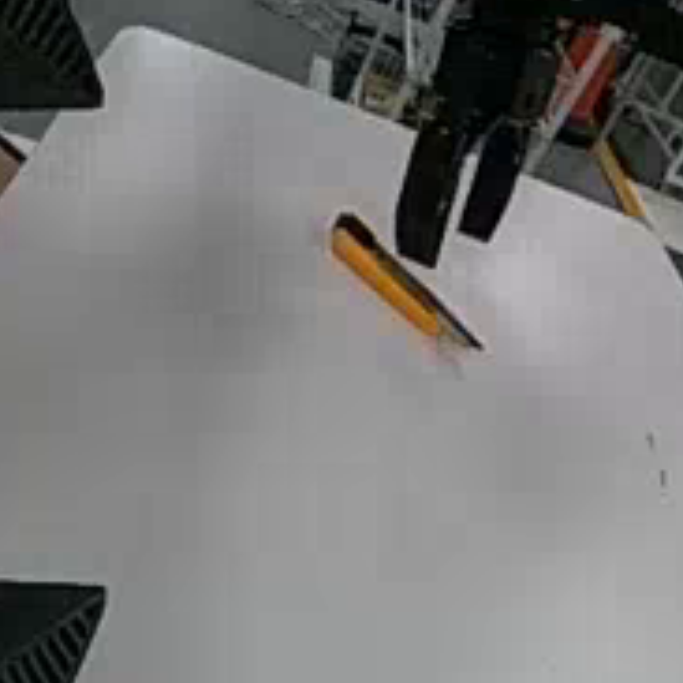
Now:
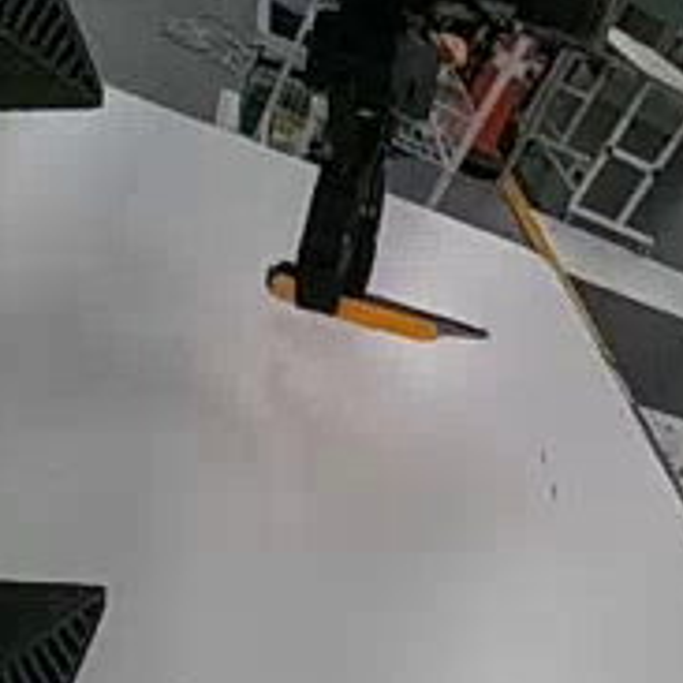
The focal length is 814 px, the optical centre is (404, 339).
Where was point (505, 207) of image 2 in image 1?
[600, 175]
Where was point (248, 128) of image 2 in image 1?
[341, 94]
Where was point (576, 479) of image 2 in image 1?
out of view
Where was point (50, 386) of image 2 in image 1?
[152, 352]
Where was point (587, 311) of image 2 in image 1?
out of view
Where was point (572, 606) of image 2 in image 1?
out of view
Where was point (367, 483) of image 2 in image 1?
[469, 460]
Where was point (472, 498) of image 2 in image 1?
[577, 479]
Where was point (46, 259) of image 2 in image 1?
[148, 224]
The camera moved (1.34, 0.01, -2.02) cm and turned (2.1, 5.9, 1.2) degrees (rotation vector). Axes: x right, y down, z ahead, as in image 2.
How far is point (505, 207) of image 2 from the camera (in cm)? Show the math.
Same point in image 1: (600, 175)
Lens distortion: small
Corrected for the turn = (600, 175) rotated by (-2.1, -5.9, -1.2) degrees = (509, 206)
Shift in x = 509 − 505 = 4 px, too small to triangulate
Estimated depth ≈ 343.7 cm
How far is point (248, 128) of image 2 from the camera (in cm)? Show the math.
Same point in image 1: (341, 94)
Lens distortion: small
Corrected for the turn = (341, 94) rotated by (-2.1, -5.9, -1.2) degrees = (252, 125)
Shift in x = 252 − 248 = 4 px, too small to triangulate
Estimated depth ≈ 234.8 cm
